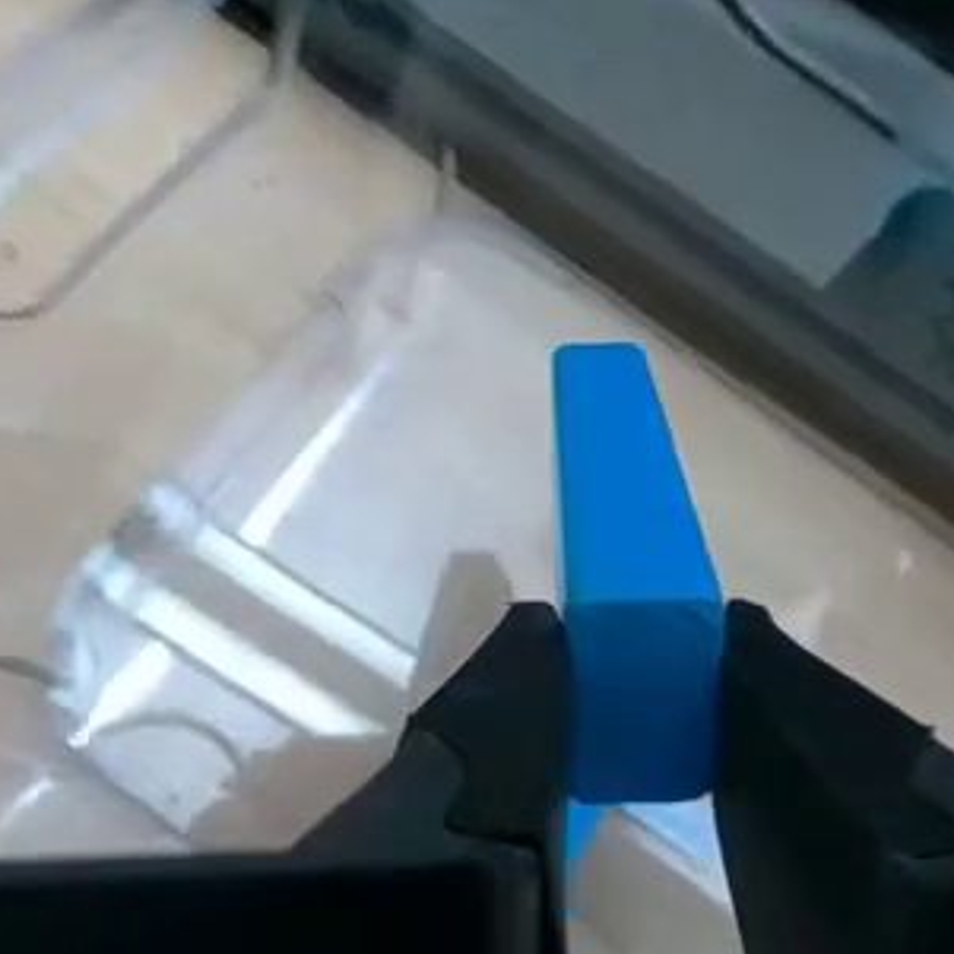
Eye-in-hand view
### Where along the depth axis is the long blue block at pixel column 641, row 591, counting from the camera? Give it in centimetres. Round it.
9 cm

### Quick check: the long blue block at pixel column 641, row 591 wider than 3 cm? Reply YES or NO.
NO

